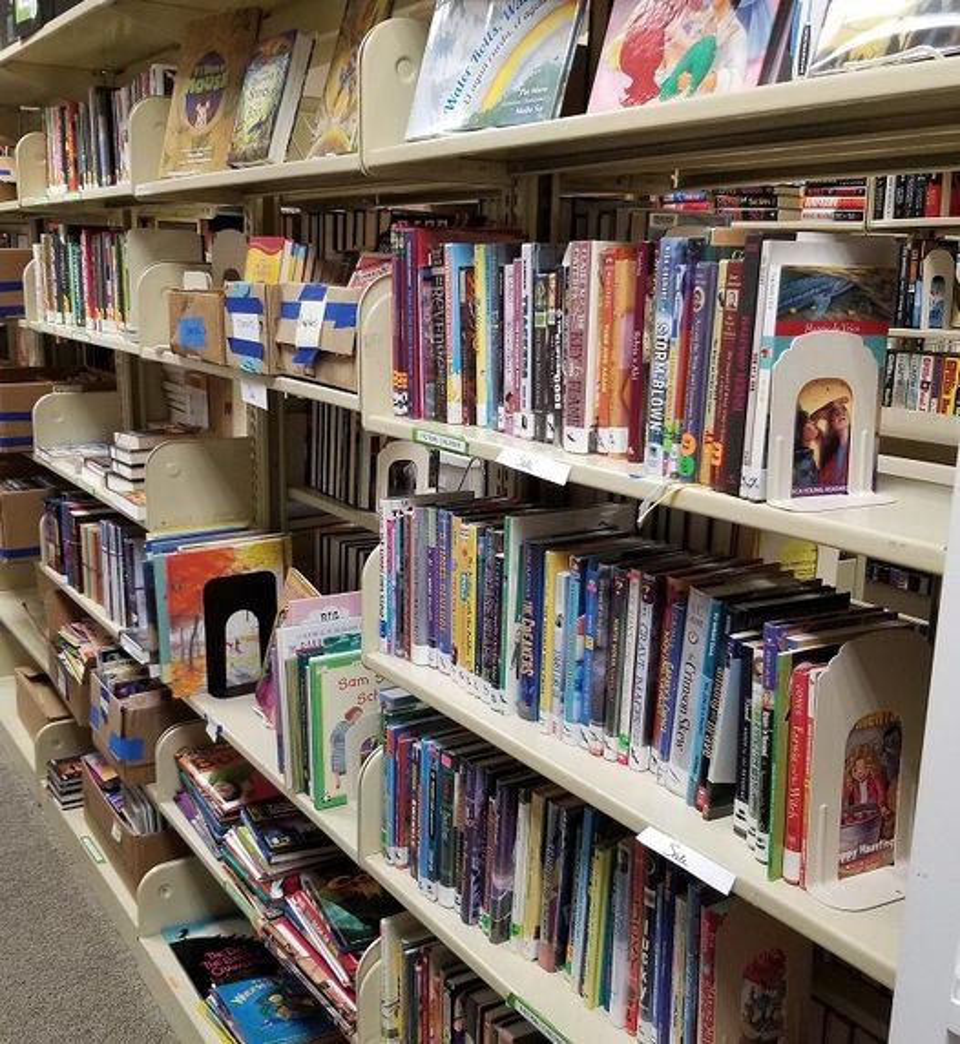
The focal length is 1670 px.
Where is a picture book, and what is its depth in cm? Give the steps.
Pixel: (207, 92)
Edges: (183, 174), (230, 11)
Apparent size = √((230 - 183)² + (174 - 11)²) = 170 px
True size ≈ 25.6 cm
Depth = focal length · true size / apparent size = 1670 · 25.6 / 170 = 251.5 cm
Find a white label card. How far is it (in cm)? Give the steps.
Pixel: (688, 860)
Edges: (641, 831), (732, 887)
Apparent size = √((732 - 641)² + (887 - 831)²) = 107 px
True size ≈ 9.8 cm
Depth = focal length · true size / apparent size = 1670 · 9.8 / 107 = 153.0 cm
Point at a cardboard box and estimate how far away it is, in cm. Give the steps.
Pixel: (125, 838)
Edges: (84, 800), (157, 866)
Apparent size = √((157 - 84)² + (866 - 800)²) = 98 px
True size ≈ 17.4 cm
Depth = focal length · true size / apparent size = 1670 · 17.4 / 98 = 296.5 cm
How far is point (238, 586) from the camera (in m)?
2.60
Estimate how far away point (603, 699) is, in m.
1.71
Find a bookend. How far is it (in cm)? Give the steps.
Pixel: (866, 769)
Edges: (847, 908), (884, 634)
Apparent size = √((884 - 847)² + (908 - 634)²) = 276 px
True size ≈ 24.4 cm
Depth = focal length · true size / apparent size = 1670 · 24.4 / 276 = 147.6 cm
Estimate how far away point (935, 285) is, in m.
3.35
